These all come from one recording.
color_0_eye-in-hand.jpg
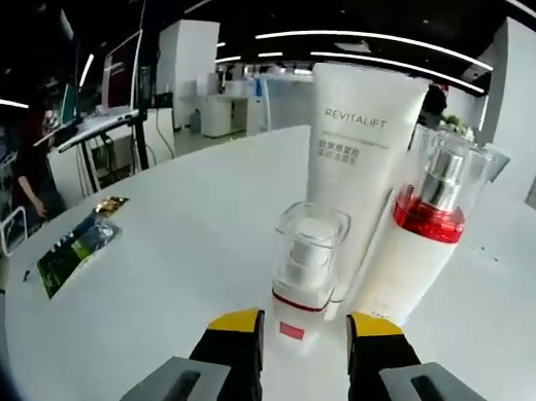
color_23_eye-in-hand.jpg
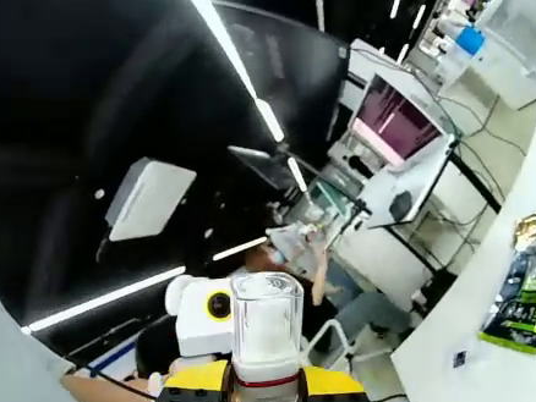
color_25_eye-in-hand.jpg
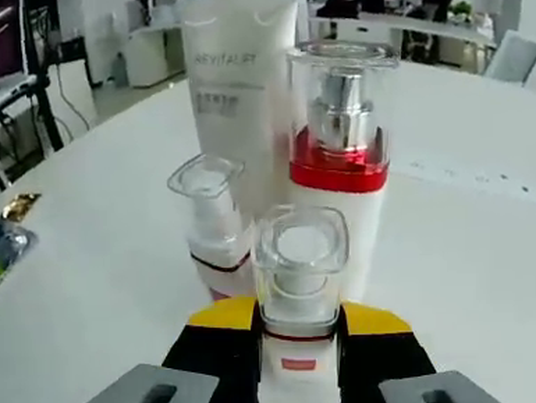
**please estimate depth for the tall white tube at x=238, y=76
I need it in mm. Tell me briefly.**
107mm.

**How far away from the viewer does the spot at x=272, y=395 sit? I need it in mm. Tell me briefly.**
Roughly 148mm from the viewpoint.

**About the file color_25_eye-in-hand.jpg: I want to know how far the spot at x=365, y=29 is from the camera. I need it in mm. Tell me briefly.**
The camera is 1778mm from the spot at x=365, y=29.

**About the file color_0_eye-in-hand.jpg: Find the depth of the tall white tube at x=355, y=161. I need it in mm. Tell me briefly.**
Depth: 99mm.

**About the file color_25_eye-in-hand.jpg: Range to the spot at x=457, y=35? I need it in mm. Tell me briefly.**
1611mm from the camera.

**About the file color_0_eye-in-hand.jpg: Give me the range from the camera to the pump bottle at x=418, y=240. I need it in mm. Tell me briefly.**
Roughly 81mm.

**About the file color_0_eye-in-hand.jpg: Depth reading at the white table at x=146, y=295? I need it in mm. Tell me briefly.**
178mm.

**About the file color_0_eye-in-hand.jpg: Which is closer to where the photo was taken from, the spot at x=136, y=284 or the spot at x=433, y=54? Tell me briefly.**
The spot at x=136, y=284, I think.

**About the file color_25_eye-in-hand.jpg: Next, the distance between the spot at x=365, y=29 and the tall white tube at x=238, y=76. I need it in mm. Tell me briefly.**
Looks like 2160mm.

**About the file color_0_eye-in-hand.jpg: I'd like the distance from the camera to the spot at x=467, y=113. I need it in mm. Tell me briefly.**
Estimated at 3284mm.

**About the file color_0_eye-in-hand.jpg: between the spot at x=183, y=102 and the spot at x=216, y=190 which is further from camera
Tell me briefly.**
The spot at x=183, y=102 sits farther back.

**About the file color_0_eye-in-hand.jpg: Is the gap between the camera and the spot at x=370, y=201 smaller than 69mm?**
No.

